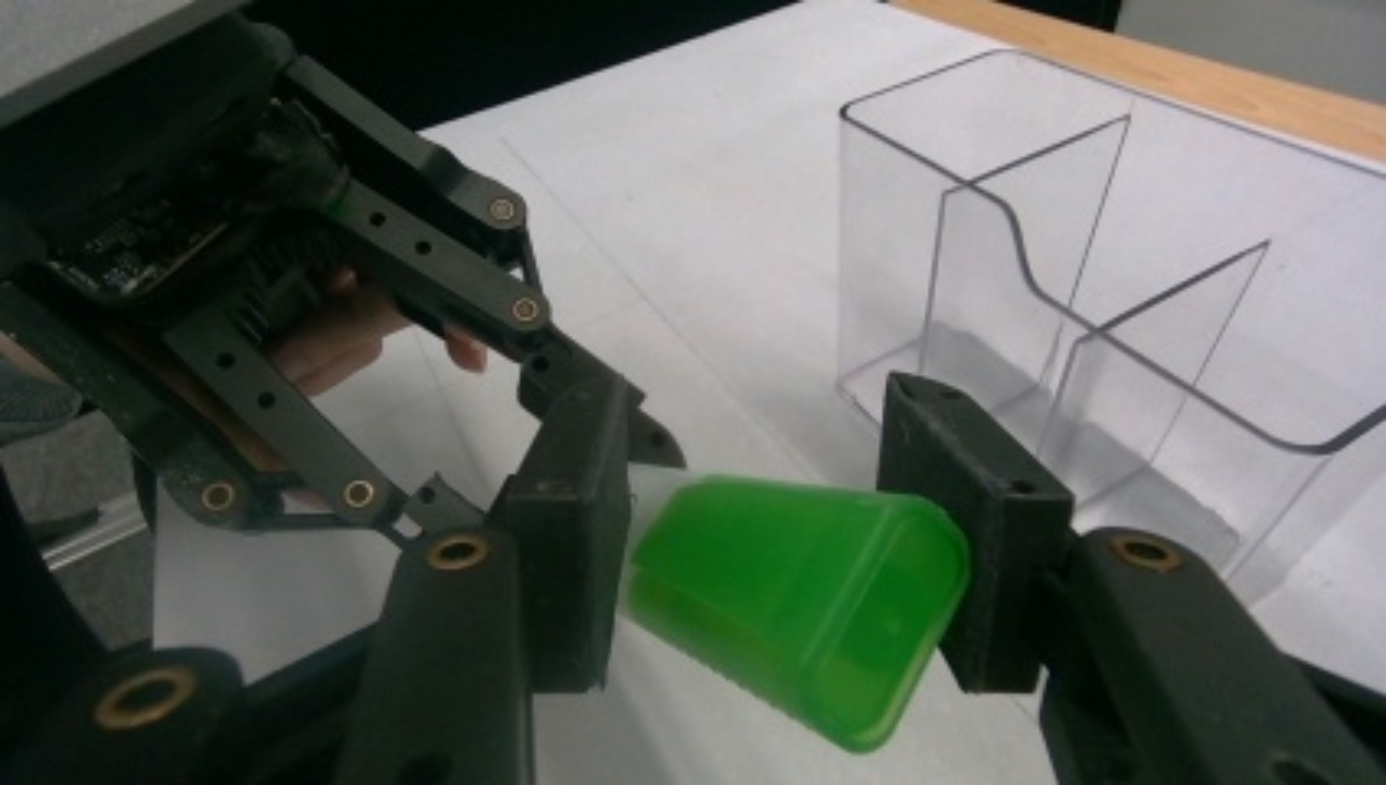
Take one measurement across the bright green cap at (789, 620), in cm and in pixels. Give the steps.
Actual size ≈ 2.4 cm
Edge pixels: (780, 709), (804, 485)
Size in pixels = √((804 − 780)² + (709 − 485)²) = 225 px
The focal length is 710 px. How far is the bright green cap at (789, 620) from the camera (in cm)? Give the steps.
Depth = focal length × actual size ÷ size in pixels = 710 × 2.4 ÷ 225 = 7.6 cm
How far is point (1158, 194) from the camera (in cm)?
17.7
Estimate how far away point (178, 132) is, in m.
0.12
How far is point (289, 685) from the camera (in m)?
0.06
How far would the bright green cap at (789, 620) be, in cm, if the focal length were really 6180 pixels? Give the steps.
Depth = focal length × actual size ÷ size in pixels = 6180 × 2.4 ÷ 225 = 65.9 cm
